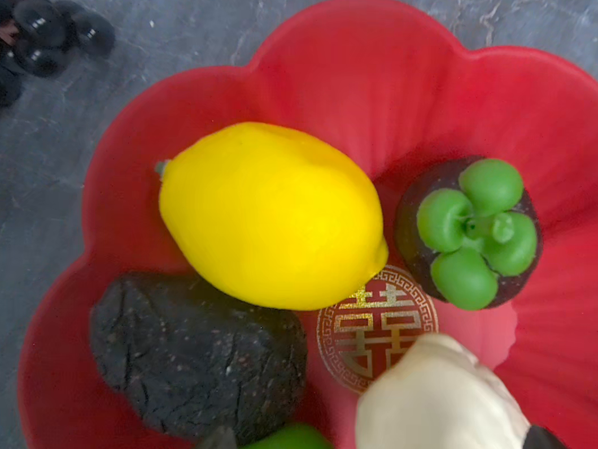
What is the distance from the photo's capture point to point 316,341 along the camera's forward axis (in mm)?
187

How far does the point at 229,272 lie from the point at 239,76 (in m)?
0.072

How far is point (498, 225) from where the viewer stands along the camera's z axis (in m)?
0.114

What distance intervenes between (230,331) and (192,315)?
14 millimetres

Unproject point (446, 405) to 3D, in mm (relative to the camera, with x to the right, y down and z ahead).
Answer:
(51, 59, 123)

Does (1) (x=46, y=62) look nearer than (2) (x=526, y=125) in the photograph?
No

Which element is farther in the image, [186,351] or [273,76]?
[273,76]

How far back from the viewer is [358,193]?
14.0 cm

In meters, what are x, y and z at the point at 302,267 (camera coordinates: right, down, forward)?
(0.003, 0.014, 0.136)

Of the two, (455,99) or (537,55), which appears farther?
(455,99)

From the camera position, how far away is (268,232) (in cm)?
13.2

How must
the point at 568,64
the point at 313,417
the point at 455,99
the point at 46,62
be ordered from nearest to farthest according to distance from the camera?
the point at 568,64 → the point at 455,99 → the point at 313,417 → the point at 46,62

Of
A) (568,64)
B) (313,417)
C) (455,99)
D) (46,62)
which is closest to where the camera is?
(568,64)

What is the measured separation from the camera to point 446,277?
0.418 ft

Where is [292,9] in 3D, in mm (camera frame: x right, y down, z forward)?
(-1, -108, 209)

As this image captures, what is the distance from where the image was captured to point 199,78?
0.517 ft

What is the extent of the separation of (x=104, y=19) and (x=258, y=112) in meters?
0.103

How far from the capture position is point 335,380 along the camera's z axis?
0.184 m

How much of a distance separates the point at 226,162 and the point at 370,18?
78 millimetres

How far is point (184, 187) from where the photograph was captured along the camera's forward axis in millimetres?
143

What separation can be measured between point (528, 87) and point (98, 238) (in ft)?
0.576

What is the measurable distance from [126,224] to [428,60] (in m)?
0.135

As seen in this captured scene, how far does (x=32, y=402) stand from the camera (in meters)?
0.159
